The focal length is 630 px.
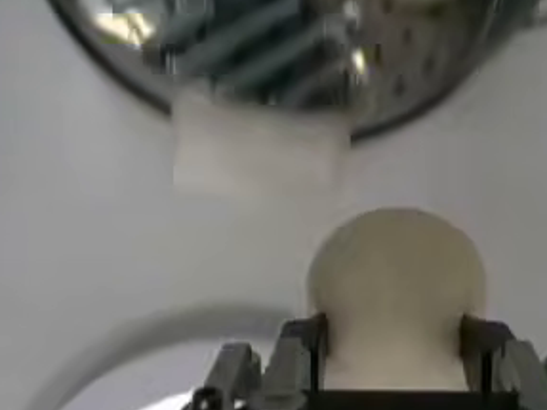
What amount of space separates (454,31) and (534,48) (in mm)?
237

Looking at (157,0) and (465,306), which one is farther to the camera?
(157,0)

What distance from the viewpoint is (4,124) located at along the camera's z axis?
1.614 feet

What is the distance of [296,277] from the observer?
0.492 metres

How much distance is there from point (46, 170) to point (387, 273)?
0.339 metres

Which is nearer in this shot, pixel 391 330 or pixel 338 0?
pixel 391 330

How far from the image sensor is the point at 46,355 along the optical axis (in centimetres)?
47.3

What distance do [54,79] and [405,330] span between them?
0.376m

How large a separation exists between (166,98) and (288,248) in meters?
0.224

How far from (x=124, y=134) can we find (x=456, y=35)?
26.9 centimetres

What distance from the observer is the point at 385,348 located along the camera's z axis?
0.726 feet

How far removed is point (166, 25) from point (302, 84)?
0.082 m

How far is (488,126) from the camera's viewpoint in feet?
1.706

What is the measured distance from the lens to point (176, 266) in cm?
48.7

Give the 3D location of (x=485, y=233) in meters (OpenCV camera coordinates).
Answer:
(0.179, 0.024, 0.507)

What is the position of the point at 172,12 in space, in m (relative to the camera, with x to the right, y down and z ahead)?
(-0.055, -0.108, 0.358)

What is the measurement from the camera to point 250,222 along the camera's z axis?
1.625 ft

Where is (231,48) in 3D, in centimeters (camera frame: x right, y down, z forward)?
(-2.2, -8.9, 35.9)

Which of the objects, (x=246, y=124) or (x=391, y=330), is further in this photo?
(x=246, y=124)

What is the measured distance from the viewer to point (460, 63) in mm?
313

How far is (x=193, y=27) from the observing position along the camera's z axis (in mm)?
359

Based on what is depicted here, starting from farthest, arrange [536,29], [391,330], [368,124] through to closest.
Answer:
1. [536,29]
2. [368,124]
3. [391,330]

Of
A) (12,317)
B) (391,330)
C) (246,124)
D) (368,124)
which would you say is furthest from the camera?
(12,317)
